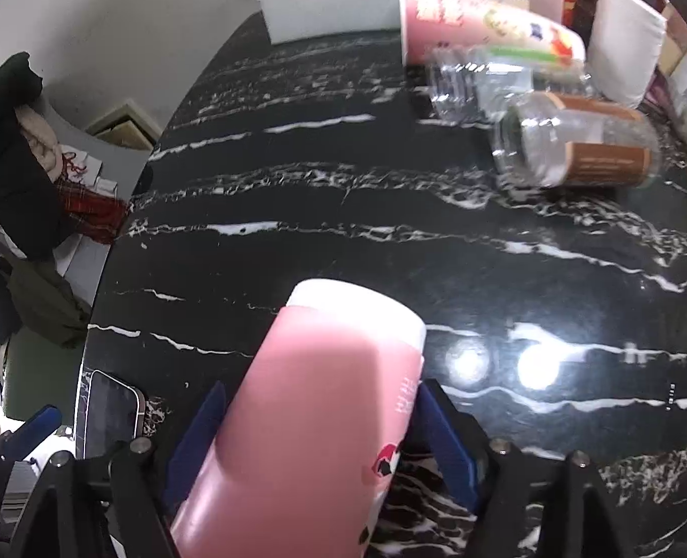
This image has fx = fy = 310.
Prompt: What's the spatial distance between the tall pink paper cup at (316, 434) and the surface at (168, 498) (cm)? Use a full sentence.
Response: The 3D distance between the tall pink paper cup at (316, 434) and the surface at (168, 498) comes to 5.0 centimetres.

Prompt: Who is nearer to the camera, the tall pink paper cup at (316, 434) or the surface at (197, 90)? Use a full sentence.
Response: Between the tall pink paper cup at (316, 434) and the surface at (197, 90), the one more in the foreground is the tall pink paper cup at (316, 434).

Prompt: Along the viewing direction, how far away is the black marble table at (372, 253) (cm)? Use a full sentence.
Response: The distance between the lens and the black marble table at (372, 253) is 17.8 centimetres.

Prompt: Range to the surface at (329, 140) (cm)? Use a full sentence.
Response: From where the picture was taken, the surface at (329, 140) is about 21.8 centimetres away.

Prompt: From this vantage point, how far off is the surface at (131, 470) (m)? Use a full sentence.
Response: In this image, the depth of the surface at (131, 470) is roughly 0.054 metres.

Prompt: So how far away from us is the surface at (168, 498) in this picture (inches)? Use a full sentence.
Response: Measured from the camera, the surface at (168, 498) is 2.1 inches away.

